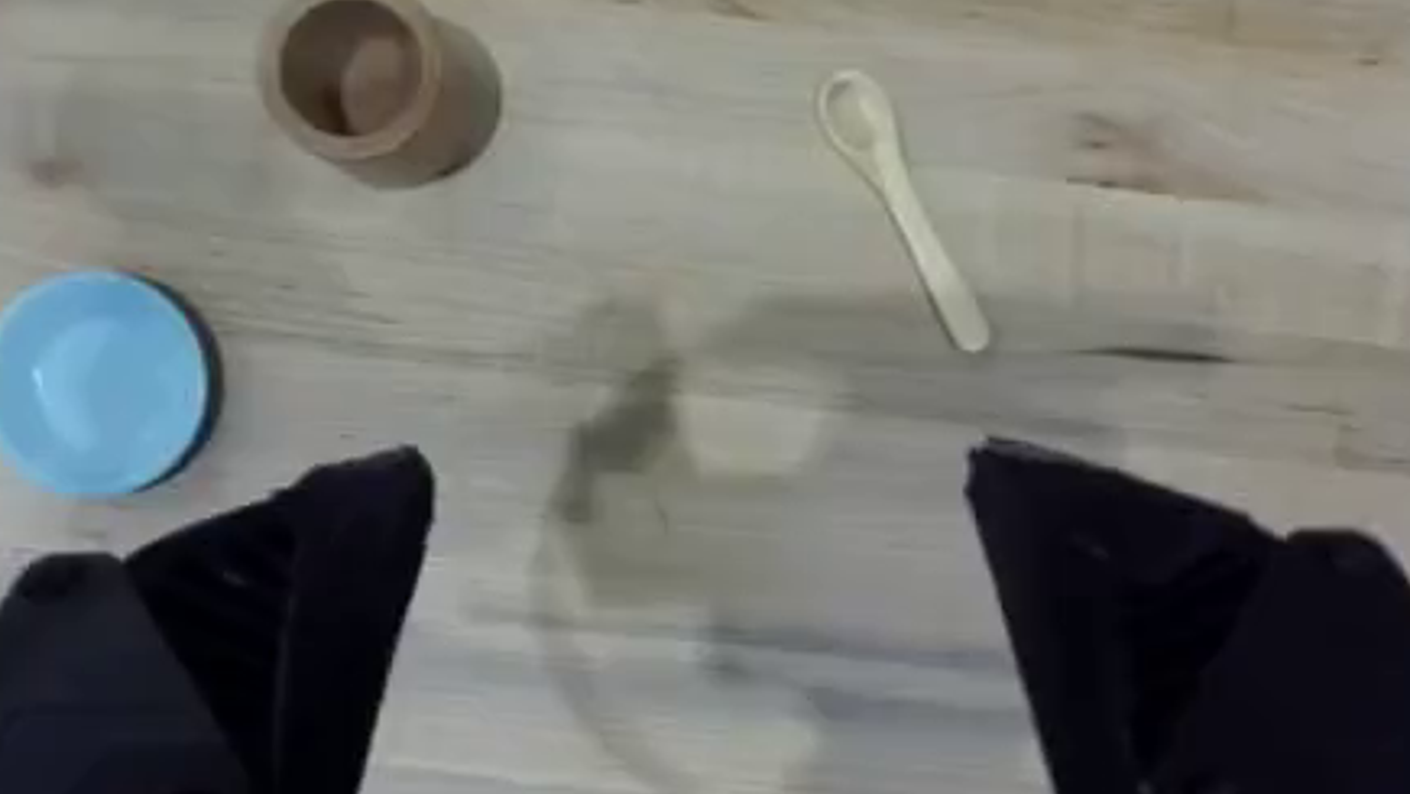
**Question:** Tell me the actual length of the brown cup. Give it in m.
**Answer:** 0.079 m

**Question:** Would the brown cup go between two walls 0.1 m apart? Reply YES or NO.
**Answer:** YES

